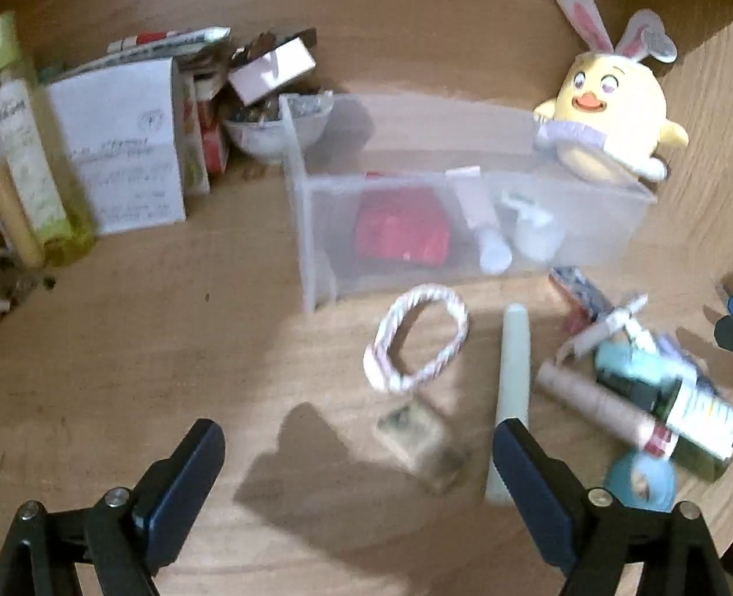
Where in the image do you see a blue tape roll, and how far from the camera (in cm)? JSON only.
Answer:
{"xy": [641, 479], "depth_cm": 12.5}

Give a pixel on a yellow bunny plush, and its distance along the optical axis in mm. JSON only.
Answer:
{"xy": [612, 118], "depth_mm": 283}

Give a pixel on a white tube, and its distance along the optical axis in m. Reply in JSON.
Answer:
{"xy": [481, 223], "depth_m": 0.182}

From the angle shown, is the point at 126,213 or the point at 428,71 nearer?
the point at 126,213

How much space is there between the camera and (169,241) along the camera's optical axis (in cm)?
23.5

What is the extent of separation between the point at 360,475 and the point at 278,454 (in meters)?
0.036

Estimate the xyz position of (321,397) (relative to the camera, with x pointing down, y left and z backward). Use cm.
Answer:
(4.5, 2.0, -15.7)

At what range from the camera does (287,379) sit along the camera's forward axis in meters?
0.163

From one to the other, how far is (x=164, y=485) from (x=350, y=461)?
0.279ft

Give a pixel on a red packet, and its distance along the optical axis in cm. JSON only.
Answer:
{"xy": [400, 229], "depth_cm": 17.1}

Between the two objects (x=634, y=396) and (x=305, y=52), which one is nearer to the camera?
(x=634, y=396)

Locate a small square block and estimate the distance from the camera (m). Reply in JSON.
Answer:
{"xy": [415, 444], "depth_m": 0.134}

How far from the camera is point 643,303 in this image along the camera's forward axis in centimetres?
20.7

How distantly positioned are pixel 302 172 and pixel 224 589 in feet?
0.566

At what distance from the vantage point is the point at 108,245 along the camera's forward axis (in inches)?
9.14

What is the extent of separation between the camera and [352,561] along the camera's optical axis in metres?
0.107

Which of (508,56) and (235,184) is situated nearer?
(235,184)

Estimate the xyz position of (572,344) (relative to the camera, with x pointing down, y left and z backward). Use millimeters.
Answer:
(22, -108, -164)

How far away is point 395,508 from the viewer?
12.4cm

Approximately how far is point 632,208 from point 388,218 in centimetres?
18.6

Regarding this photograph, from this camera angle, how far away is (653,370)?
0.152 meters

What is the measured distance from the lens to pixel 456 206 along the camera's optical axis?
0.168 meters

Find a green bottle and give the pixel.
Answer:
(31, 165)
